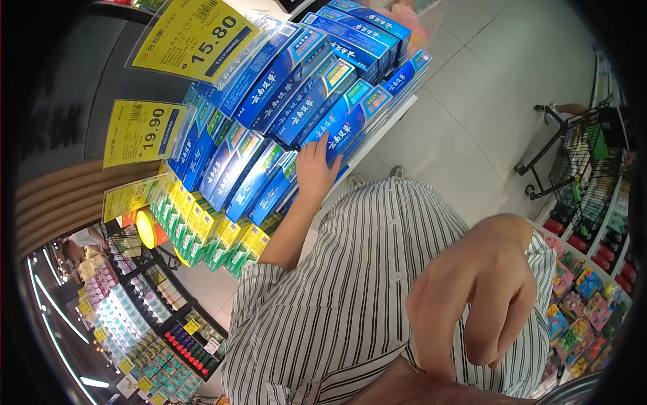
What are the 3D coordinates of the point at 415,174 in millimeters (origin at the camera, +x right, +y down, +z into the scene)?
(557, -243, 1265)

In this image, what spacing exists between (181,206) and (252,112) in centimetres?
34.2

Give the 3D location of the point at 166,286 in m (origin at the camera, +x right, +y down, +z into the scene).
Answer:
(-2.273, 1.035, 2.026)

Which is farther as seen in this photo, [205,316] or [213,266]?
[205,316]

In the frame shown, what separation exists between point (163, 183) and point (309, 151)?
43.9cm

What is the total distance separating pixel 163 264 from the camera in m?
1.895

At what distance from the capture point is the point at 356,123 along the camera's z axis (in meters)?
0.401

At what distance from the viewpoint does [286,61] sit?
0.276m

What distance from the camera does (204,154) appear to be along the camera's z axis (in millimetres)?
391

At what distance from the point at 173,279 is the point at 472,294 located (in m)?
3.003

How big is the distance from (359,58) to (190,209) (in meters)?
0.539

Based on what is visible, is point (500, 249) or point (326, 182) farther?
point (326, 182)

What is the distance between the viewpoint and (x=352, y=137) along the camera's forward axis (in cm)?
41.2

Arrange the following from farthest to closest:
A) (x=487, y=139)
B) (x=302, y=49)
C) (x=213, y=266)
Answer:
(x=487, y=139), (x=213, y=266), (x=302, y=49)

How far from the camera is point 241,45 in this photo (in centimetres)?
25.9

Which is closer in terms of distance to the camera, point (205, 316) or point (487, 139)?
point (487, 139)

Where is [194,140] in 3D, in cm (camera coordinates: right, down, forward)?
(-31.8, -16.7, 38.3)

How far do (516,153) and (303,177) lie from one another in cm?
159.2

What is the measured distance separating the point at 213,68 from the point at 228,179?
9.70 inches

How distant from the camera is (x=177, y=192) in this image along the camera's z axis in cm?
44.2

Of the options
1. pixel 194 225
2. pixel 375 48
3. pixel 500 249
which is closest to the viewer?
pixel 500 249

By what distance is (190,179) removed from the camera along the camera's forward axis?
16.33 inches

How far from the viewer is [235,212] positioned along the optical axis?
0.462 m
